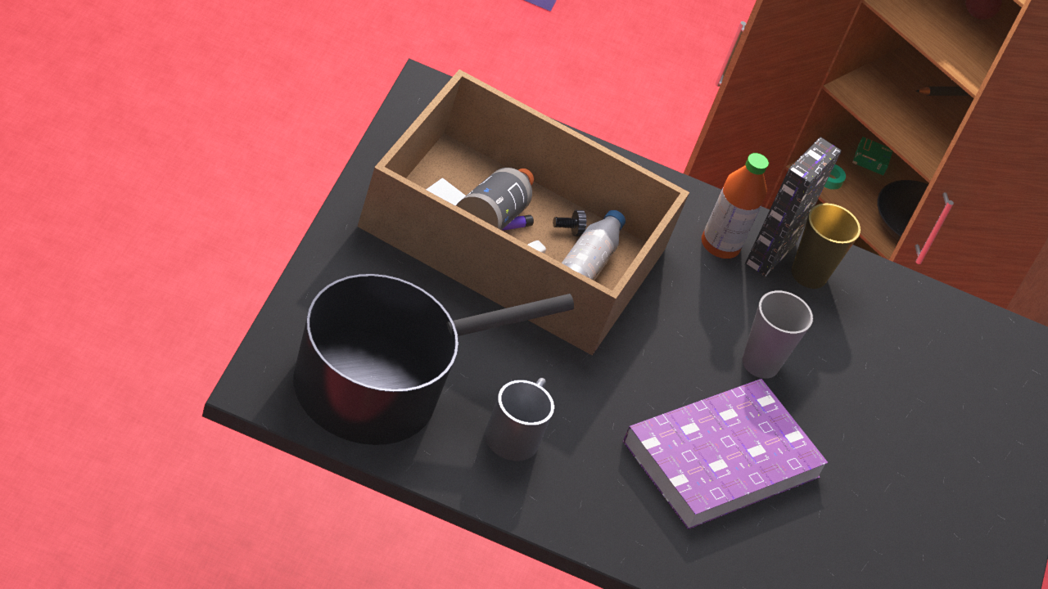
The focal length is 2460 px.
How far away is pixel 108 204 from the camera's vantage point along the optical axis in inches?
182.84

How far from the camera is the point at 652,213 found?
354.8 cm

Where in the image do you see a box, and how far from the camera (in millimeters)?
(792, 206), 3503 millimeters

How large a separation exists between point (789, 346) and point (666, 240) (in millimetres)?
263

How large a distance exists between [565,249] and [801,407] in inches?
16.04

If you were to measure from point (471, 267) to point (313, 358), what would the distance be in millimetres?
351

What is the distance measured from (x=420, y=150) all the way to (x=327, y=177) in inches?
51.79

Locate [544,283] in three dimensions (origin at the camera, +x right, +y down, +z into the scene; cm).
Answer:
(2.8, -1.5, 337.0)

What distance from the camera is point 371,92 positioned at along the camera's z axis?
16.518 feet

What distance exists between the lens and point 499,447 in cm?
323.8

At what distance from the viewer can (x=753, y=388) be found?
3.40 meters

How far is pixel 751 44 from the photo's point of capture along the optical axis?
4445 millimetres

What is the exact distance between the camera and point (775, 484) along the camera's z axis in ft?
10.83

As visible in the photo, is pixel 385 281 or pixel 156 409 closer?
pixel 385 281

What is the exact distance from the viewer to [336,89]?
16.453ft

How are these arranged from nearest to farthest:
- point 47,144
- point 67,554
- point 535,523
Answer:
point 535,523 < point 67,554 < point 47,144

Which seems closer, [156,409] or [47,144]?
[156,409]

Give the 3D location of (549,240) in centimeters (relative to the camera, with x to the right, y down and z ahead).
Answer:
(3.7, -7.7, 353.8)

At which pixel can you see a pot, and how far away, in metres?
(386, 355), 3.311 metres
